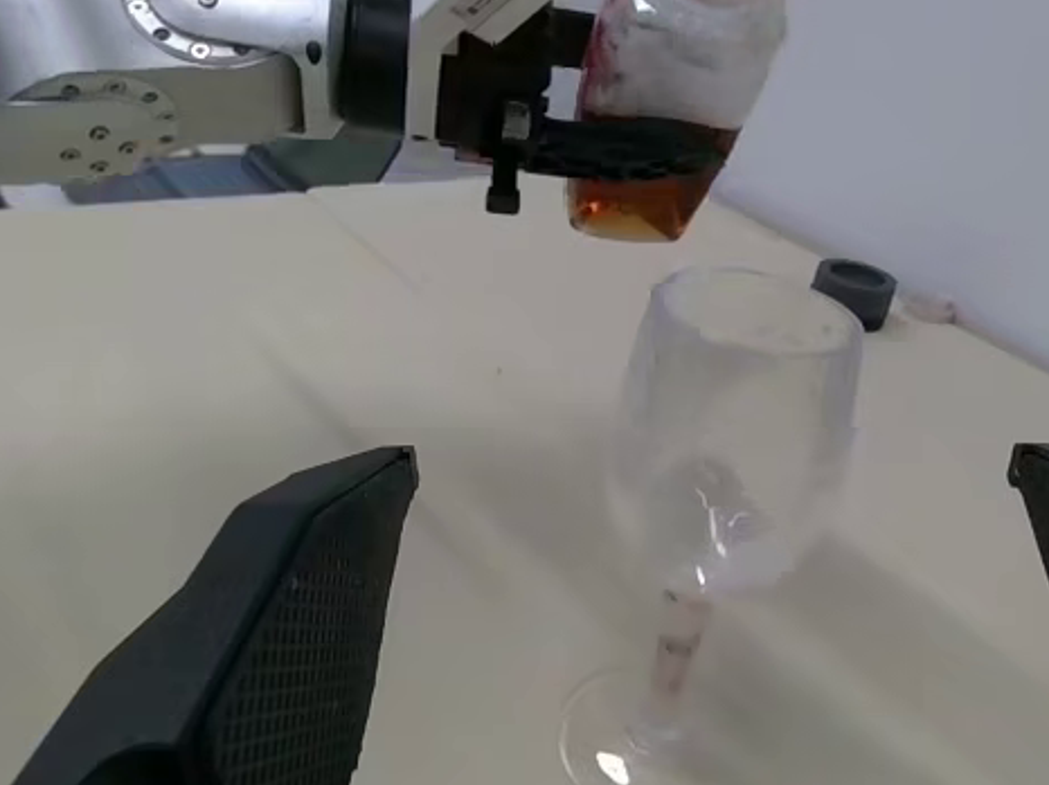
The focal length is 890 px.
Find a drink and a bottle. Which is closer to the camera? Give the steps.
Drink: pixel (608, 210), depth ~ 33.6 cm
Bottle: pixel (689, 30), depth ~ 27.4 cm
Compare the depths: 27.4 < 33.6
Closer to the camera: bottle
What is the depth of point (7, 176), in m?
0.274
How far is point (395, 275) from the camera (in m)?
0.608
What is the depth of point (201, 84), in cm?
27.3
